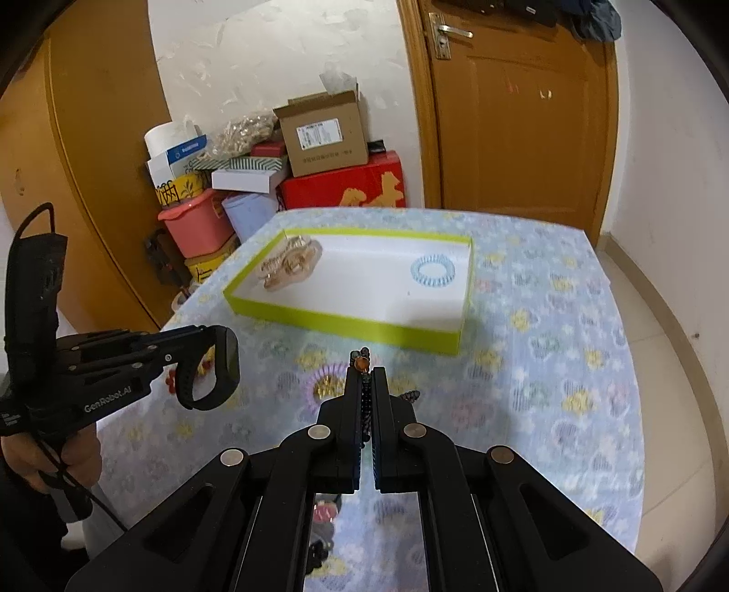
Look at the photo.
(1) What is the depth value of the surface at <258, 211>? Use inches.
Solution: 30.7 inches.
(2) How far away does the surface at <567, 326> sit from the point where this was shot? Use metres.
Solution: Depth: 0.226 metres.
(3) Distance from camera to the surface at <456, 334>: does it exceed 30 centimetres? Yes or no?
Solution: no
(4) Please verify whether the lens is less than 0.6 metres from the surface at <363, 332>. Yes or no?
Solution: yes
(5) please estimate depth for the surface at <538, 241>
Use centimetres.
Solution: Roughly 33.1 centimetres.
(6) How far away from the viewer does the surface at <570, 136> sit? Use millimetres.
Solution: Roughly 688 millimetres.
